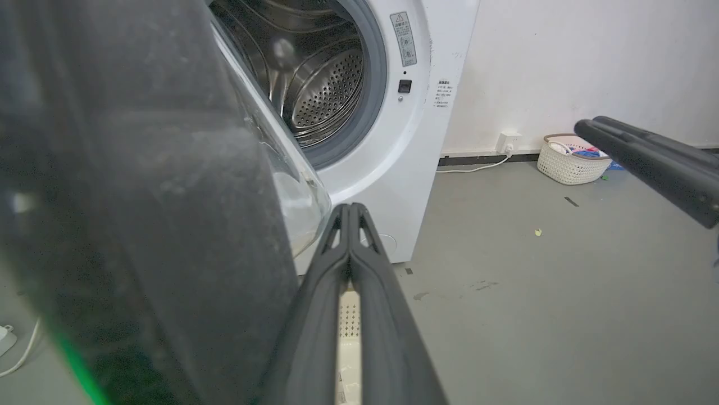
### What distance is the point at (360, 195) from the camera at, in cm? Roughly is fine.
That's 57 cm.

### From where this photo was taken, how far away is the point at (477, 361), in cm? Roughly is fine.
Roughly 57 cm.

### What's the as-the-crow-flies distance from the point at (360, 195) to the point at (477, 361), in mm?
About 429 mm, straight-line.

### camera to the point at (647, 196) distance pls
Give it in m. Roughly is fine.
The point at (647, 196) sits about 1.13 m away.

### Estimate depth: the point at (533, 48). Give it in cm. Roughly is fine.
Its depth is about 101 cm.

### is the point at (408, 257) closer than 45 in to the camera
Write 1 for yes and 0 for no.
1

